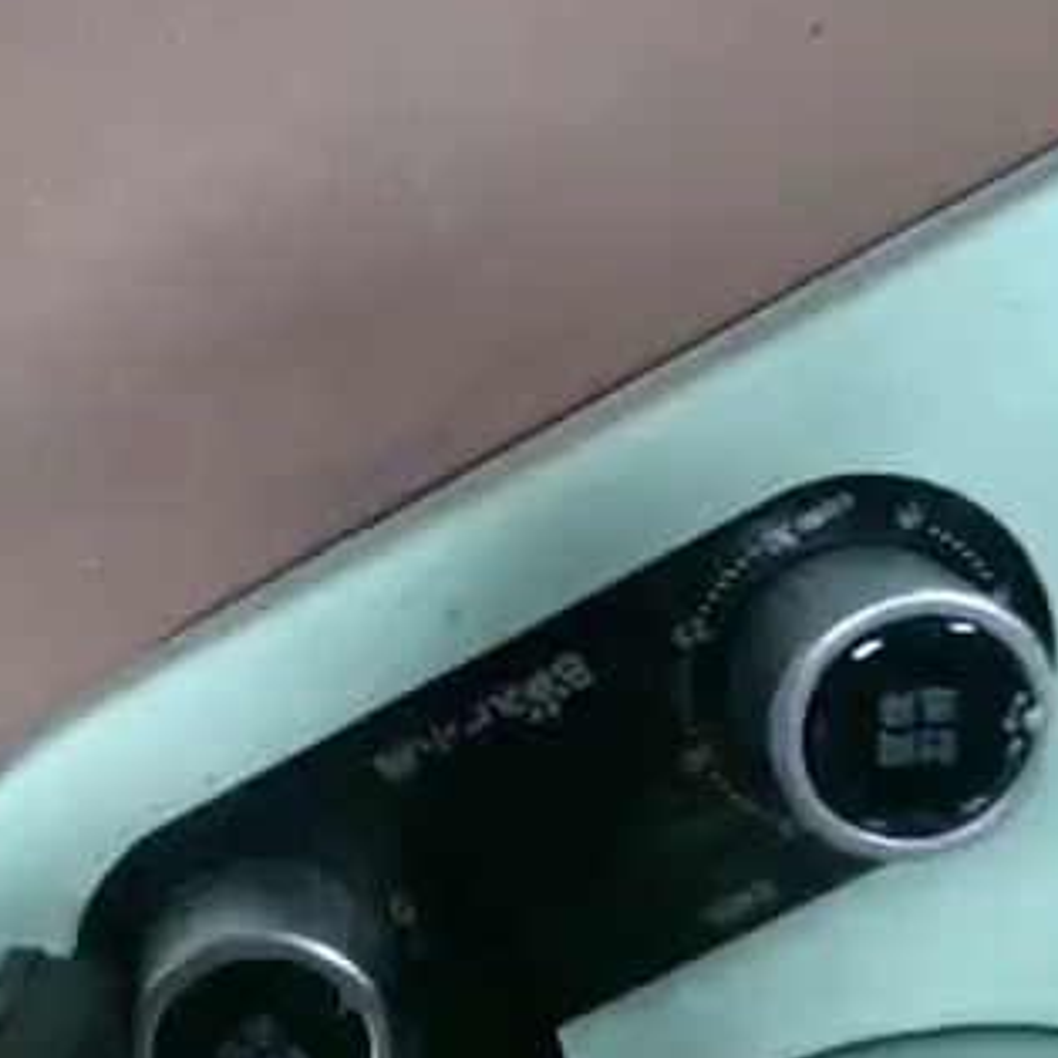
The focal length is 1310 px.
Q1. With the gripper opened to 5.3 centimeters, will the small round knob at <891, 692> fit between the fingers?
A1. yes

